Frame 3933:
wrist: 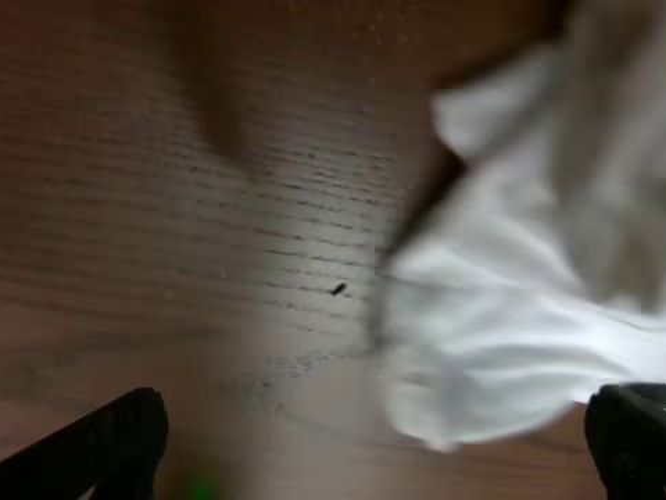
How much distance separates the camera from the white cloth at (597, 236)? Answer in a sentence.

I'd estimate 139 mm.

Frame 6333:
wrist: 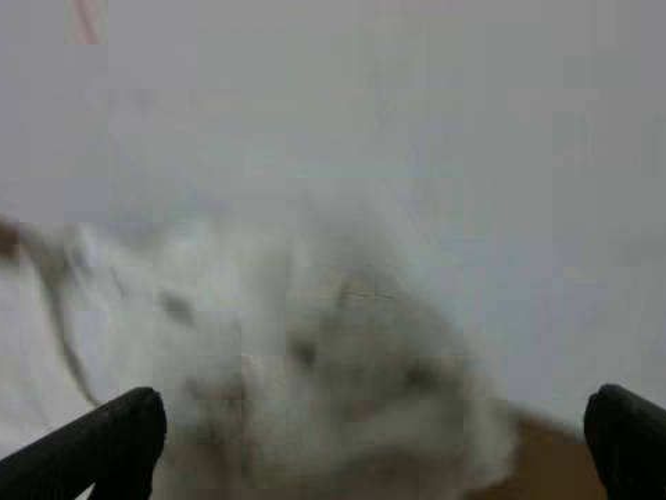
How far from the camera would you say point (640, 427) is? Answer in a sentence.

That's 72 mm.

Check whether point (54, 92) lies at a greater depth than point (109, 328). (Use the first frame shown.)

no

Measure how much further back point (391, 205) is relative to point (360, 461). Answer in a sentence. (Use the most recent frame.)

Point (391, 205) is 48 mm farther back.

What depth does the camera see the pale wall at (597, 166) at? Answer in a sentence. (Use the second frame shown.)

It's roughly 185 mm from the lens.

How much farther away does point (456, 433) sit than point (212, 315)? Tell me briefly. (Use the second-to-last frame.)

by 36 mm

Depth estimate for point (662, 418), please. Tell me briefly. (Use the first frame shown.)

Close to 70 mm.

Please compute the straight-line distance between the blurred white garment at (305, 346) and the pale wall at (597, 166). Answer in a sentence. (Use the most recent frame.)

That's roughly 148 mm.

